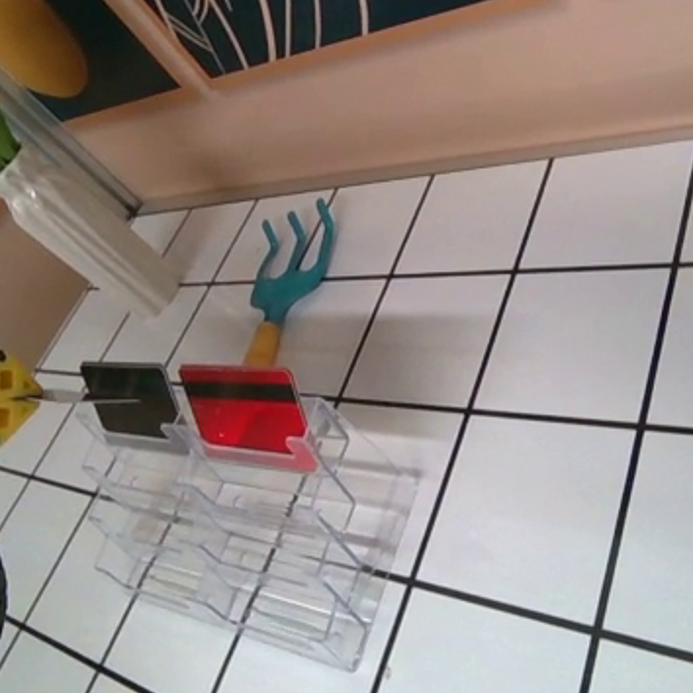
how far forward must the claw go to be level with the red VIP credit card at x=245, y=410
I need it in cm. Estimated 26.1 centimetres.
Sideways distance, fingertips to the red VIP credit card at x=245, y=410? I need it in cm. For the red VIP credit card at x=245, y=410: 6.0 centimetres to the left.
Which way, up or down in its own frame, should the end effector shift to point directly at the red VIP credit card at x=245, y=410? In the end effector's frame, pointing straight at the red VIP credit card at x=245, y=410 requires the gripper to move down.
